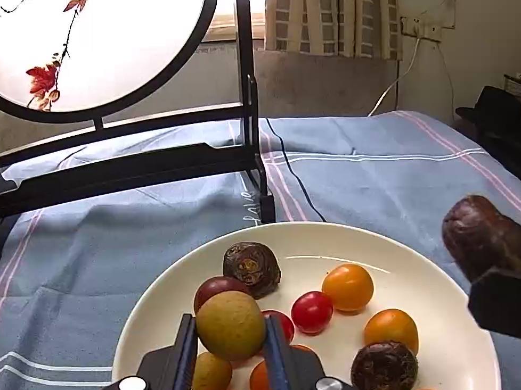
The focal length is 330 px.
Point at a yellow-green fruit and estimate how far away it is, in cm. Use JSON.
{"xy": [230, 325], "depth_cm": 10.8}
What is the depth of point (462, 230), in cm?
7.9
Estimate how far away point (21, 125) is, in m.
0.936
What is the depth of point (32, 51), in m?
0.254
